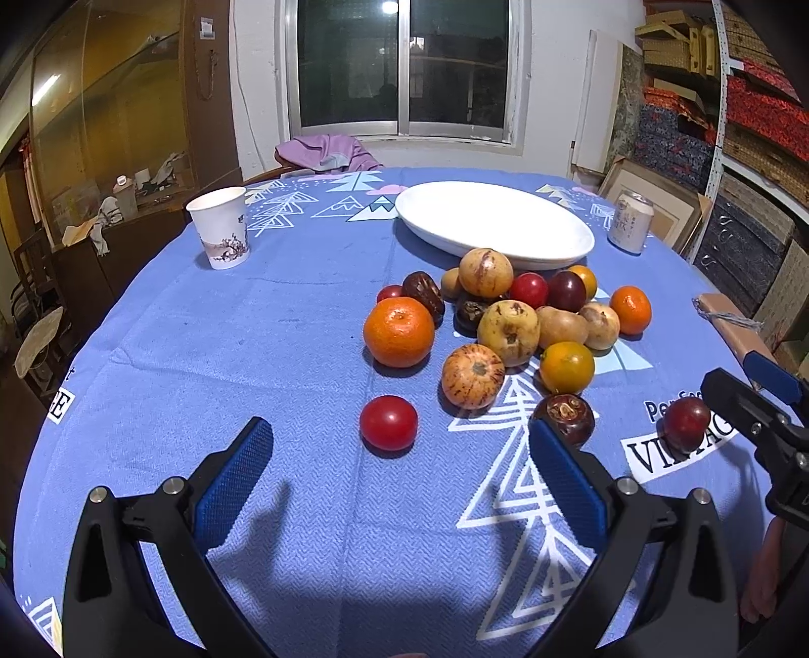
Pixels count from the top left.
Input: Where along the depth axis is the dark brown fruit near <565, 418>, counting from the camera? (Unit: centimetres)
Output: 15.6 centimetres
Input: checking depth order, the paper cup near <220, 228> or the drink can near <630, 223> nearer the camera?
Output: The paper cup
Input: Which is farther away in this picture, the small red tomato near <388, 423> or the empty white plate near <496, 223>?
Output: The empty white plate
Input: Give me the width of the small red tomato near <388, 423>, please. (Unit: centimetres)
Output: 3.1 centimetres
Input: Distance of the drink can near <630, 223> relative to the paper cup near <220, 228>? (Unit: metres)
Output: 0.550 metres
